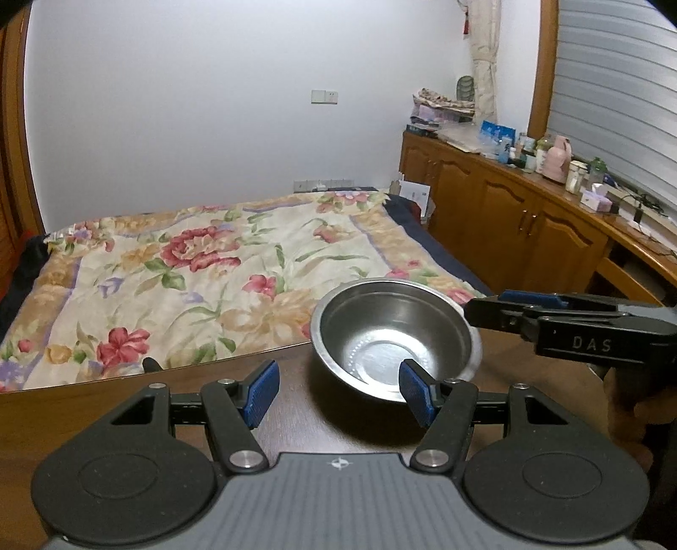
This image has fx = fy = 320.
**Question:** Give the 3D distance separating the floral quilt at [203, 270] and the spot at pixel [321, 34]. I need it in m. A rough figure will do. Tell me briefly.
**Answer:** That's roughly 1.6 m.

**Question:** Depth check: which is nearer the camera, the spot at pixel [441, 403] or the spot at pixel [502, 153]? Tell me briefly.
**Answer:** The spot at pixel [441, 403] is closer.

